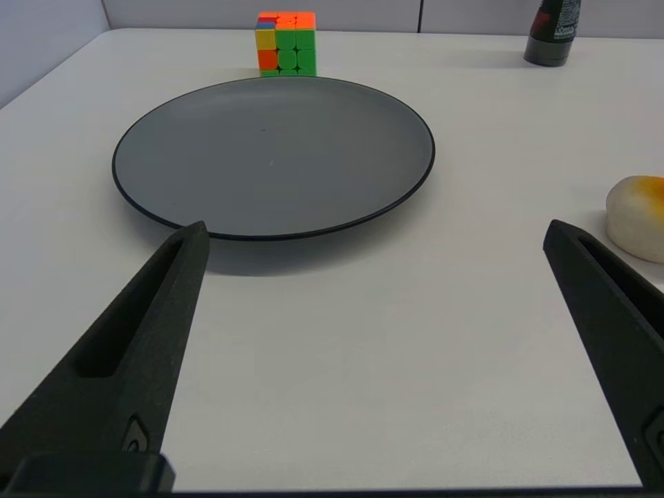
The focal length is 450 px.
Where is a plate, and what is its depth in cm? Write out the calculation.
Location: (272, 156)
Edges: (112, 164), (434, 153)
Span in the image = √((434 - 112)² + (164 - 153)²) = 322 px
True span ≈ 21.6 cm
Depth = focal length × true span / span in the image = 450 × 21.6 / 322 = 30.2 cm
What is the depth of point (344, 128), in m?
0.361
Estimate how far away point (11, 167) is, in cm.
33.2
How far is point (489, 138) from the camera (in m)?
0.373
